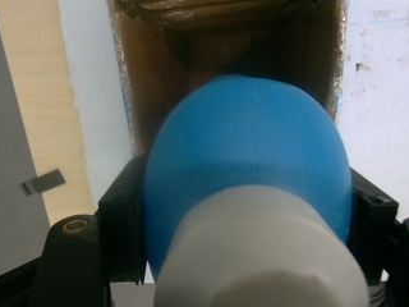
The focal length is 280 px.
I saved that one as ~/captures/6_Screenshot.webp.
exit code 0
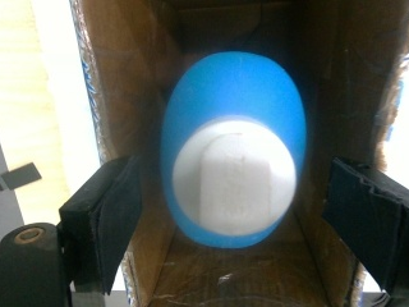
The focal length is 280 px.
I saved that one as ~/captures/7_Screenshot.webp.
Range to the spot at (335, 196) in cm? 8.8 centimeters or so.
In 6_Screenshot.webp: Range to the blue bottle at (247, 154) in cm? Roughly 7.1 centimeters.
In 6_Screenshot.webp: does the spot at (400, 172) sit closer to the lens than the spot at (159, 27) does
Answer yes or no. no
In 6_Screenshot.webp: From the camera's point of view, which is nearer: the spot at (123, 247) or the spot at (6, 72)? That would be the spot at (123, 247).
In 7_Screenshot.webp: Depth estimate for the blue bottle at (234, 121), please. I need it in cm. 6.8 centimeters from the camera.
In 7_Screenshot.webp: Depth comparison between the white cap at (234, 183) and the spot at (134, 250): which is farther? The spot at (134, 250) is the more distant one.
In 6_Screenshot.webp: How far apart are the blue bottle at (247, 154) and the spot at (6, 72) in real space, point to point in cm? They're about 117.0 centimeters apart.
